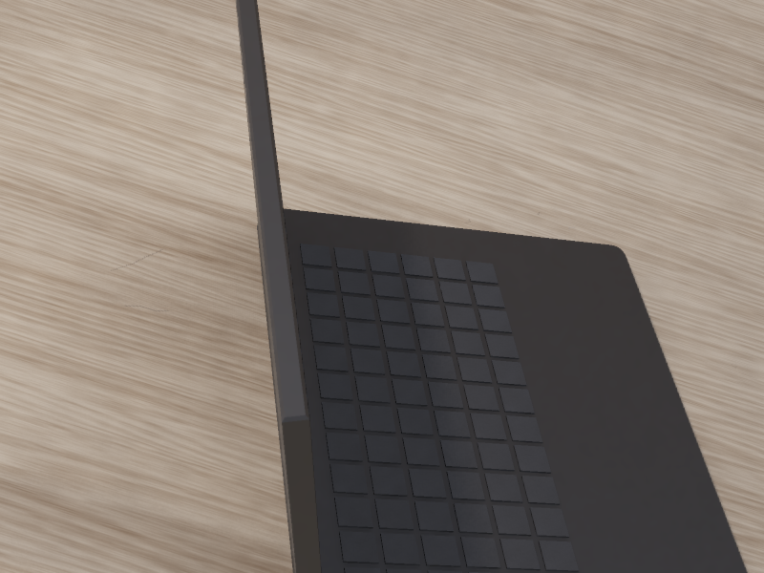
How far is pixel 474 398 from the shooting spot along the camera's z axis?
0.693m

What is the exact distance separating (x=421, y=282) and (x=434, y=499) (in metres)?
0.149

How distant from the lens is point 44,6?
0.869m

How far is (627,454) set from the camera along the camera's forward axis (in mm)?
694

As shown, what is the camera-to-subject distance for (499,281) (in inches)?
30.21

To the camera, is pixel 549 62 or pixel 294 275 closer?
pixel 294 275

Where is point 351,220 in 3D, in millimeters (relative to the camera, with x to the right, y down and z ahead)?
(-17, -37, 773)

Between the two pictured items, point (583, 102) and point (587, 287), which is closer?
point (587, 287)

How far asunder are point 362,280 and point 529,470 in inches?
5.57

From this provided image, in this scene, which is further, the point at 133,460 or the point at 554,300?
the point at 554,300

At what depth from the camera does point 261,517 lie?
2.038ft

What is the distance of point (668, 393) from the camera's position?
0.735 m

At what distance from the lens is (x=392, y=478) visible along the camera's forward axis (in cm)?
64.0

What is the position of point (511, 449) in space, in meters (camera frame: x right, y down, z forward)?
(0.063, 0.080, 0.675)

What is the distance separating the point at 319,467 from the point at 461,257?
18.6 centimetres

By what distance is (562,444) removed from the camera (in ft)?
2.253

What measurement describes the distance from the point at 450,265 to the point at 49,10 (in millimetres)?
313
